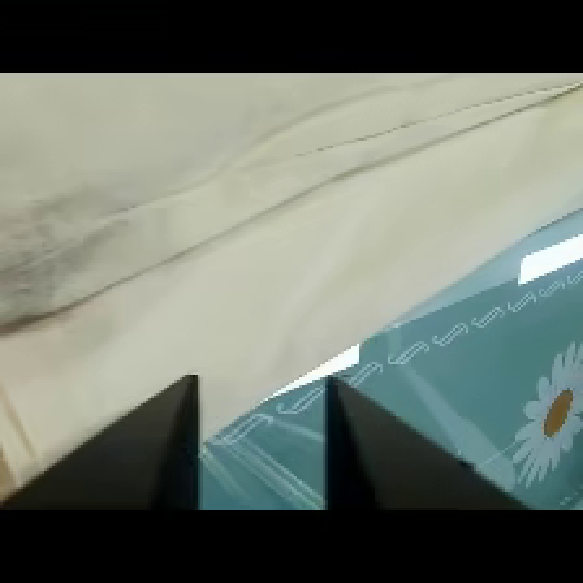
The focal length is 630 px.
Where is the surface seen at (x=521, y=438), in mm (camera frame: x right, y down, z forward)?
(175, 96, 438)

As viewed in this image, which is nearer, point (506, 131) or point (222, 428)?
point (222, 428)

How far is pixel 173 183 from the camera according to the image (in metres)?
0.207

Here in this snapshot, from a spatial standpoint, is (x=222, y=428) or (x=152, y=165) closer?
(x=152, y=165)

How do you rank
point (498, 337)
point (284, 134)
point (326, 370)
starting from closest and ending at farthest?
point (284, 134) < point (326, 370) < point (498, 337)

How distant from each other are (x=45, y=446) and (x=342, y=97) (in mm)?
166

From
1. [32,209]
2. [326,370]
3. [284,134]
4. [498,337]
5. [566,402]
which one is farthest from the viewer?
[566,402]

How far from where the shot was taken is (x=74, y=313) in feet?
0.651

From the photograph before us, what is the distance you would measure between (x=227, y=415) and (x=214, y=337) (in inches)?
1.46

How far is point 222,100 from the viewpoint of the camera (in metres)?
0.208

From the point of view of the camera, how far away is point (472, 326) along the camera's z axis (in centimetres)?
35.3

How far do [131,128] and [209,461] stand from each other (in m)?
0.136

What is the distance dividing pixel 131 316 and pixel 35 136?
66 mm

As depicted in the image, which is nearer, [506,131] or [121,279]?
[121,279]

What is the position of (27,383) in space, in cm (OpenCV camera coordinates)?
(-7.7, 2.6, 19.6)

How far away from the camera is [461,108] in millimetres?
288

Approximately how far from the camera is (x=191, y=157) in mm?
208

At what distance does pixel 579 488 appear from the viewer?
21.03 inches

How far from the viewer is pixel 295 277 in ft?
0.836

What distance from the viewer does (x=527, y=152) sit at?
33.3 centimetres

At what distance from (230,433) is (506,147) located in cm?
20.1

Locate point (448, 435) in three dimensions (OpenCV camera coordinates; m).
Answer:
(0.106, 0.081, 0.375)

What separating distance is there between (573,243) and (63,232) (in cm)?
33.3
